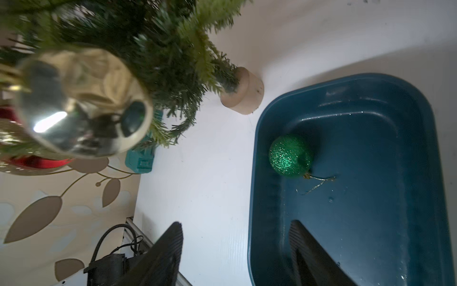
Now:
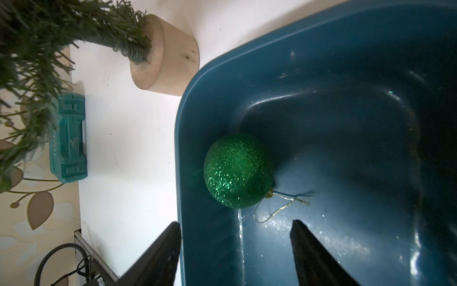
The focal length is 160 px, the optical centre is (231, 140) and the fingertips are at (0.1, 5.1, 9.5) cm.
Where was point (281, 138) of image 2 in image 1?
[317, 141]
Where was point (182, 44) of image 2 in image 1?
[256, 83]
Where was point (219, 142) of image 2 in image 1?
[280, 138]
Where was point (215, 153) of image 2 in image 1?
[278, 143]
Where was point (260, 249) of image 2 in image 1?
[298, 209]
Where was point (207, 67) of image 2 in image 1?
[280, 96]
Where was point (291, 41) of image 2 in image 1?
[328, 87]
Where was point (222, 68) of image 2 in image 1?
[288, 98]
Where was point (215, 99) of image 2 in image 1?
[279, 114]
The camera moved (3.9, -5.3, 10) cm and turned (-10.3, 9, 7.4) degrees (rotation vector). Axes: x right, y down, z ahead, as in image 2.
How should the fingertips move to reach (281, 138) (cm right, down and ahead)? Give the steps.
In image 1: (317, 141)
Lens distortion: small
Without the rotation = (317, 141) rotated by (10.3, -9, -7.4) degrees = (286, 104)
Shift in y = 104 - 138 = -34 px
Pixels from centre = 104 - 140 = -36 px
Depth = (focal length * move down - pixels from centre * move ahead) / shift = (160 * (-5.3) - (-36) * 10) / (-34) = (-848 - (-360)) / (-34) = -488 / (-34) = 14.4 cm
Right of the camera = (x - centre x) * depth / focal length = (281 - 231) * 14.4 / 160 = 4.5 cm
Down from the camera = (y - centre y) * depth / focal length = (138 - 140) * 14.4 / 160 = -0.2 cm
Offset = (right, down, depth) - fingertips = (4.5, -0.2, 14.4) - (0.1, 5.1, 9.5) = (4.4, -5.3, 4.9) cm
Between the fingers? no
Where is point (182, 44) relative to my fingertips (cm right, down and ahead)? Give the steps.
In image 1: (256, 83)
Lens distortion: small
Without the rotation = (256, 83) rotated by (10.3, -9, -7.4) degrees = (222, 47)
Shift in x = 222 - 182 = 40 px
Pixels from centre = 222 - 231 = -9 px
Depth = (focal length * move right - pixels from centre * move ahead) / shift = (160 * 3.9 - (-9) * 10) / 40 = (624 - (-90)) / 40 = 714 / 40 = 17.9 cm
Right of the camera: about -5.5 cm
Down from the camera: about -10.0 cm
Offset = (right, down, depth) - fingertips = (-5.5, -10.0, 17.9) - (0.1, 5.1, 9.5) = (-5.6, -15.1, 8.4) cm
Between the fingers? no
